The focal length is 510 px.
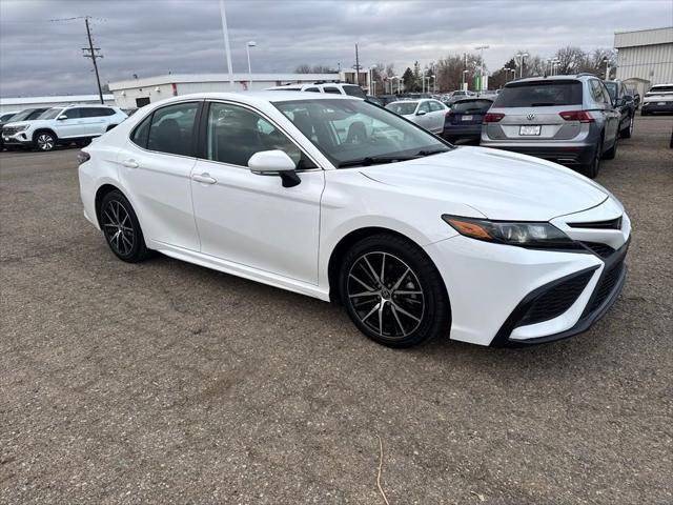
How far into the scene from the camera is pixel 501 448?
7.89 feet

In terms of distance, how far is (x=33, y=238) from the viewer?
254 inches

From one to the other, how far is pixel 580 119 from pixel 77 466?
743 centimetres

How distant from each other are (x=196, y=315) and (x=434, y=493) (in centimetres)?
237

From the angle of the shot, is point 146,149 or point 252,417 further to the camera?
point 146,149

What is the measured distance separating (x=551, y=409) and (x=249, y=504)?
159cm

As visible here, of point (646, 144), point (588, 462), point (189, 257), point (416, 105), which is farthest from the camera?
point (416, 105)

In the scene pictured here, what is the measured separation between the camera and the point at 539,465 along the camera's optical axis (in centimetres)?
229

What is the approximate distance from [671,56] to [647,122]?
27.8 metres

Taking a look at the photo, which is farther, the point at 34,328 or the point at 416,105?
the point at 416,105

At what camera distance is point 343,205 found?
318 centimetres

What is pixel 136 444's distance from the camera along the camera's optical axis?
8.23 ft

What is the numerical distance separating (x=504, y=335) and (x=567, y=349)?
27.8 inches

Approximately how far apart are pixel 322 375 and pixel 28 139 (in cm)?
2248

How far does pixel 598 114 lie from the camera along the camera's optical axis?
7652 mm

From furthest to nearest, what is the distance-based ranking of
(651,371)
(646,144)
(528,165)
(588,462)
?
1. (646,144)
2. (528,165)
3. (651,371)
4. (588,462)

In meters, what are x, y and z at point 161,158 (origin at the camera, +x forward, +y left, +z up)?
(4.35, 1.49, 0.80)

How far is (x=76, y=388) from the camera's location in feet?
9.86

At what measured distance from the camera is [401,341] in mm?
3205

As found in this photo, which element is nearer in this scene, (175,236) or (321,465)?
(321,465)

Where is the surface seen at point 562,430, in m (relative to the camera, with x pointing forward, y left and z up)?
(2.50, -1.11, -0.87)

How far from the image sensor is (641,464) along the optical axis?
2264 mm

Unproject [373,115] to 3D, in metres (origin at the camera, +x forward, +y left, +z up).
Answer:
(4.27, -0.31, 1.15)
